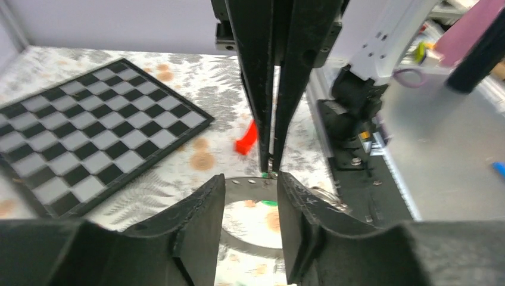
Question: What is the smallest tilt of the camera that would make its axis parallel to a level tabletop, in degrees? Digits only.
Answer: 48

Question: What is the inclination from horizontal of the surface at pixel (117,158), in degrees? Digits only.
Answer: 1

